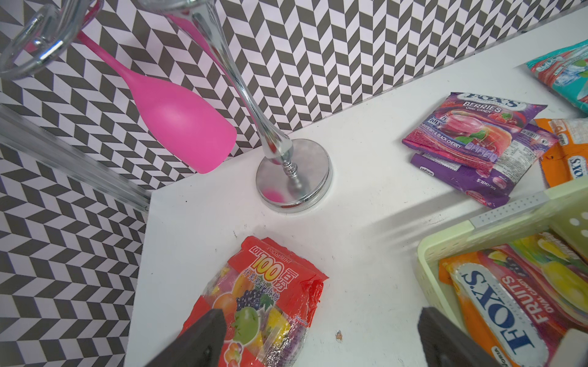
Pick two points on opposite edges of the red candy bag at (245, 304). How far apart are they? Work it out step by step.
Physical size ~ 16.1 cm
Edge pixels: (207, 283), (305, 337)
Size in the image = sqrt((305 - 207)**2 + (337 - 283)**2) = 112 px
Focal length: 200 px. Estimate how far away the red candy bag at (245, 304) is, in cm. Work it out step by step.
Distance from the camera = focal length * physical size / size in the image = 200 * 16.1 / 112 = 28.8 cm
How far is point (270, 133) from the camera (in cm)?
32.1
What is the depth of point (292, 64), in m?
0.38
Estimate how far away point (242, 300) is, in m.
0.28
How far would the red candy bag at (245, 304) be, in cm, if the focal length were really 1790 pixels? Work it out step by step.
Distance from the camera = focal length * physical size / size in the image = 1790 * 16.1 / 112 = 257.3 cm
